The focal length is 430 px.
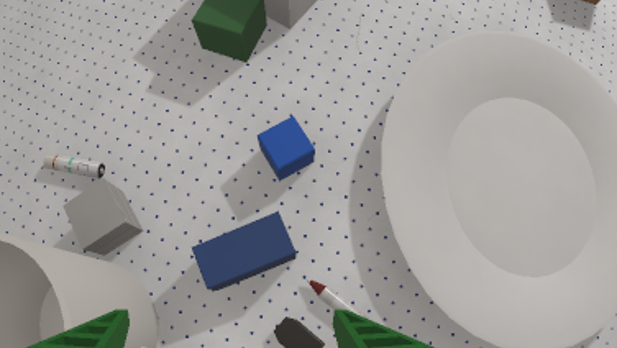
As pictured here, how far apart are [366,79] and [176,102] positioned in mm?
125

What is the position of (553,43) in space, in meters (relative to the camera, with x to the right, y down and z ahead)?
(0.197, -0.104, 0.294)

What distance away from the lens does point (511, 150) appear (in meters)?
0.261

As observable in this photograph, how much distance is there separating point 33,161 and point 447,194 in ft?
0.899

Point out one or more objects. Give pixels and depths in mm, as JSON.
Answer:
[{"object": "plate", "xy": [516, 191], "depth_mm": 253}, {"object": "cube", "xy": [286, 148], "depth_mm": 235}, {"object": "battery", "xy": [74, 166], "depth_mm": 243}, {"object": "mug", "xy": [22, 309], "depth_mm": 200}, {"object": "block", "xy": [245, 251], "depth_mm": 211}, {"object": "USB stick", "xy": [304, 345], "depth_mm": 219}]

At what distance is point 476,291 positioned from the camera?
0.226 meters

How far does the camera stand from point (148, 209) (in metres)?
0.247

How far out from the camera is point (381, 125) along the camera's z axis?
10.50 inches

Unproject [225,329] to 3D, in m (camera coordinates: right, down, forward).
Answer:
(-0.045, 0.088, 0.228)

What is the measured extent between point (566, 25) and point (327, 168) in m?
0.243

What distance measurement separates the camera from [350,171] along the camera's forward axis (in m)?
0.257

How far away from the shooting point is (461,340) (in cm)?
23.0

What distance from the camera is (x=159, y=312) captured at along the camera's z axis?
0.229 metres

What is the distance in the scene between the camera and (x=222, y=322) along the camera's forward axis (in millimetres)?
229
